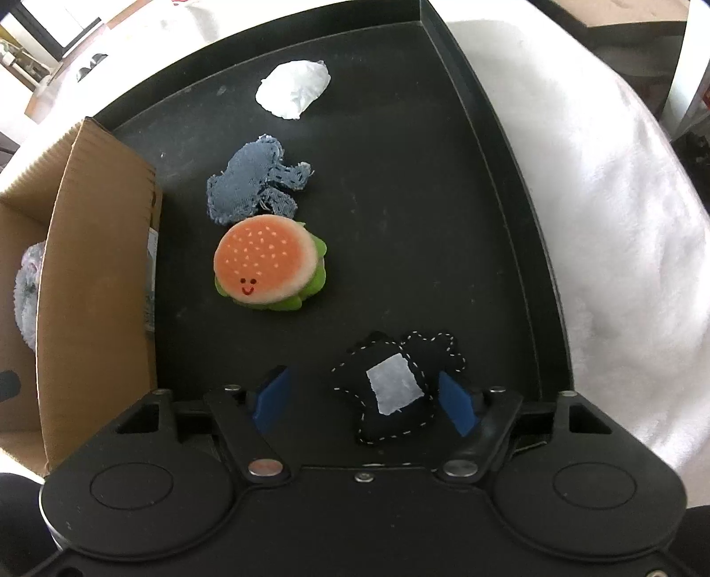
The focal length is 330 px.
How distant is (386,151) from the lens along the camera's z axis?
181 mm

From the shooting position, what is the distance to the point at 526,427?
0.264 feet

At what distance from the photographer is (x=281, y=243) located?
0.488 ft

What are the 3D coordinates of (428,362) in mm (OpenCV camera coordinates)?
(27, 30, 138)

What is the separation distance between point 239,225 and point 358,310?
0.073 meters

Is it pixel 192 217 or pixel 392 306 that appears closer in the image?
pixel 392 306

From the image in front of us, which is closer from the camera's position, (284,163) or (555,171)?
(555,171)

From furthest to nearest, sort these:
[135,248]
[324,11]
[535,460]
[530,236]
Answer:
1. [324,11]
2. [135,248]
3. [530,236]
4. [535,460]

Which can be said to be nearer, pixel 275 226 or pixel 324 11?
pixel 275 226

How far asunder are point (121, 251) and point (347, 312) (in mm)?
135

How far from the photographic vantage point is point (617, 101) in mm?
159

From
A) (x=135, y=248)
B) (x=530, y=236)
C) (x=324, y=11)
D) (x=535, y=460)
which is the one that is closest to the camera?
(x=535, y=460)

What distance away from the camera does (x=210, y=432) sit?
8.2 cm

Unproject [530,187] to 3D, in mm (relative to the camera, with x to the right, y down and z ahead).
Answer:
(92, -58, 161)

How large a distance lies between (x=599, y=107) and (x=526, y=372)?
0.192m

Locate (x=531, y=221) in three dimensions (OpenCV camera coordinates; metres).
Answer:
(0.077, -0.033, 0.136)

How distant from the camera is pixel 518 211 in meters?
0.148

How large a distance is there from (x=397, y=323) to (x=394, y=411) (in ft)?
0.142

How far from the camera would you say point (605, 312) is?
0.145 meters

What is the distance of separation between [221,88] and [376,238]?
194 millimetres

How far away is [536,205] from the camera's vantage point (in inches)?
6.23

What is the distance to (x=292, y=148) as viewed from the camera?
0.190 metres

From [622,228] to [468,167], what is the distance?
0.102 m
